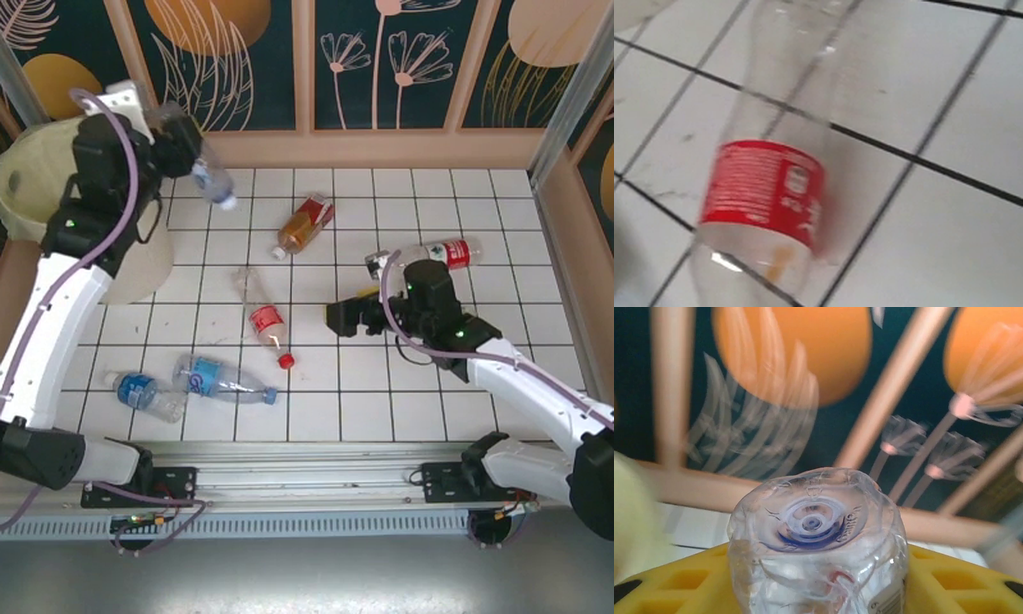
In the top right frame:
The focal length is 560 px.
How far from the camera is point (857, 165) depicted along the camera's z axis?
0.324 meters

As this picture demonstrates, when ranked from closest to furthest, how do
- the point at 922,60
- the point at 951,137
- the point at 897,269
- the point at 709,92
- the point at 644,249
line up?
the point at 897,269
the point at 951,137
the point at 922,60
the point at 644,249
the point at 709,92

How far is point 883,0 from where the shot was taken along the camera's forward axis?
376mm

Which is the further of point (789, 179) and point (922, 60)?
point (922, 60)

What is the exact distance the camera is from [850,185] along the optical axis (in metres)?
0.319

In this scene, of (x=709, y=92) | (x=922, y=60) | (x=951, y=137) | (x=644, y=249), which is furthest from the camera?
(x=709, y=92)

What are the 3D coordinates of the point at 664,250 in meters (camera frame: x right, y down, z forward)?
(-0.100, 0.063, 0.356)

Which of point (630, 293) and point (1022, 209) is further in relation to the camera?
point (630, 293)

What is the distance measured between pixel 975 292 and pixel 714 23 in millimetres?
293

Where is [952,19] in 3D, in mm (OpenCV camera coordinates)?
(79, -79, 344)

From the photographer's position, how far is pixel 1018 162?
0.935 ft

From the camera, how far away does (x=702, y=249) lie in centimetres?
27.2

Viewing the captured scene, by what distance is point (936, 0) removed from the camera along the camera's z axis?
35.7cm

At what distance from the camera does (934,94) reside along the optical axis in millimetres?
325

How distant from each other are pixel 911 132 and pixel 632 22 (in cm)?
30.1

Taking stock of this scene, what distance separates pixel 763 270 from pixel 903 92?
135 mm

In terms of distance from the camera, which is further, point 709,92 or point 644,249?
point 709,92

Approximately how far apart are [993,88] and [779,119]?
11.5 centimetres

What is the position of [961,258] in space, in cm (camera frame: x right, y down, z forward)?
(6.7, 5.0, 27.4)

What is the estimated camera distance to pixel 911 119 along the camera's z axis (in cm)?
32.3

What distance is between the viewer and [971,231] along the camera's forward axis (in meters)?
0.279

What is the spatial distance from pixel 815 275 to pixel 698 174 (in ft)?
0.391

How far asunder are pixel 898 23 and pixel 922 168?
105 mm
